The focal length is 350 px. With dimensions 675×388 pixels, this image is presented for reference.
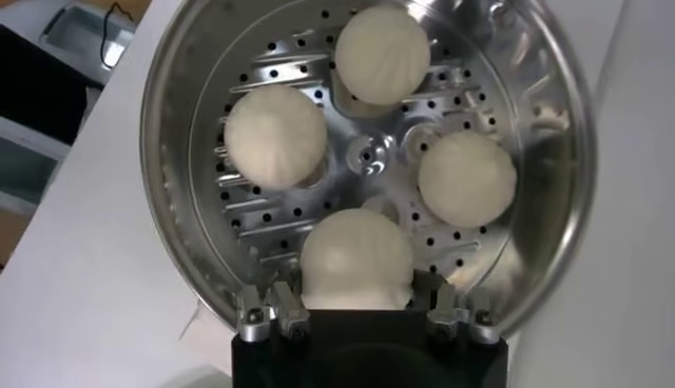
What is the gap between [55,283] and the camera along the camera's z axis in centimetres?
37.8

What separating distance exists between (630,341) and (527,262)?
0.36m

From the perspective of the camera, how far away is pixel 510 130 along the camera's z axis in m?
0.30

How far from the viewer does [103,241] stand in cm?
38.9

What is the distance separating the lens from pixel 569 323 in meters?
0.45

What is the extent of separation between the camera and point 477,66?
30.2 centimetres

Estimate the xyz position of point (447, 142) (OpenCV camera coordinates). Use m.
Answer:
(0.082, -0.043, 0.271)

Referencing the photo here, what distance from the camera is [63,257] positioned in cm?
38.1

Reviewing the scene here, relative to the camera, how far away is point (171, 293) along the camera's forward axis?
395 mm

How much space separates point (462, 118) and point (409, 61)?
0.256 feet

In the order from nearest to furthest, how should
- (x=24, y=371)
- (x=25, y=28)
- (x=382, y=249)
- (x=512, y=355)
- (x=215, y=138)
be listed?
(x=382, y=249), (x=215, y=138), (x=24, y=371), (x=512, y=355), (x=25, y=28)

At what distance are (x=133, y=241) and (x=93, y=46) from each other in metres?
0.84

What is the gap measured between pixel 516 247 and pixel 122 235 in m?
0.40

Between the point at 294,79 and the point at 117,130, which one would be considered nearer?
the point at 294,79

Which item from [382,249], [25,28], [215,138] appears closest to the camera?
[382,249]

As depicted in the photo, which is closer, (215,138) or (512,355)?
(215,138)

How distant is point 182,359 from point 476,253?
0.33 metres

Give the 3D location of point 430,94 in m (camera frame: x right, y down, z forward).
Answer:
(0.076, -0.089, 0.298)

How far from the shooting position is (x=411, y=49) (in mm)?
251

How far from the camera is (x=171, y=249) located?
19.6 centimetres

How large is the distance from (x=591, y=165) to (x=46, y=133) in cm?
102.6

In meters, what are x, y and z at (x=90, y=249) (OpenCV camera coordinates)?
(-0.280, 0.057, 0.386)

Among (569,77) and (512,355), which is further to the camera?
(512,355)
